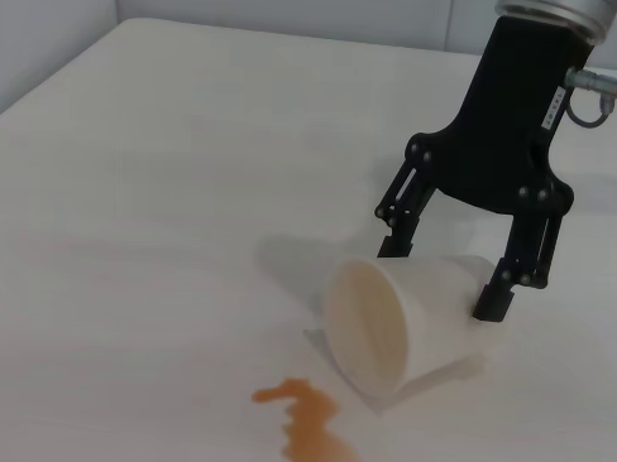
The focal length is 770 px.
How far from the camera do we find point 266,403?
400mm

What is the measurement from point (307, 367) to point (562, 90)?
19.3 centimetres

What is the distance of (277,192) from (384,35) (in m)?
0.38

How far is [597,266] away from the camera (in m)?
0.54

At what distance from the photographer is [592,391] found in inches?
16.96

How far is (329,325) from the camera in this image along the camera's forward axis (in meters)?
0.43

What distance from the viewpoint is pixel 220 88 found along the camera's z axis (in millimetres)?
747

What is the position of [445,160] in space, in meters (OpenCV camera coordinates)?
(0.068, -0.035, 0.387)

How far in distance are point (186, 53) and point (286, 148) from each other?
0.785 feet

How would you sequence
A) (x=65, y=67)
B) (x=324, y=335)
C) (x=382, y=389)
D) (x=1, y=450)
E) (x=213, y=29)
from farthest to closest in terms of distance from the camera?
(x=213, y=29) > (x=65, y=67) > (x=324, y=335) > (x=382, y=389) > (x=1, y=450)

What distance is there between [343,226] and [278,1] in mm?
426

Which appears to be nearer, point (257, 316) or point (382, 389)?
point (382, 389)

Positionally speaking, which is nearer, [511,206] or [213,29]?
[511,206]

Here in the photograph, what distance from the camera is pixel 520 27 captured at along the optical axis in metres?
0.36

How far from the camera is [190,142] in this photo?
0.64 meters

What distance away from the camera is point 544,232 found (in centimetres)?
37.1

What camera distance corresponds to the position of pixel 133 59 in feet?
2.61

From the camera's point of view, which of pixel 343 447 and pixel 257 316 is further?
pixel 257 316

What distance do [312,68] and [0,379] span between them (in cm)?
51.1

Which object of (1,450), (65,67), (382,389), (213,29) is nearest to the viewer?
(1,450)

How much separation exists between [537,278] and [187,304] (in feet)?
0.66

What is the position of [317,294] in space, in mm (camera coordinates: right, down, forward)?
(6, 40, 482)

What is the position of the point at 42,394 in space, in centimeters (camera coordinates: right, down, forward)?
(-13.6, 8.4, 39.1)
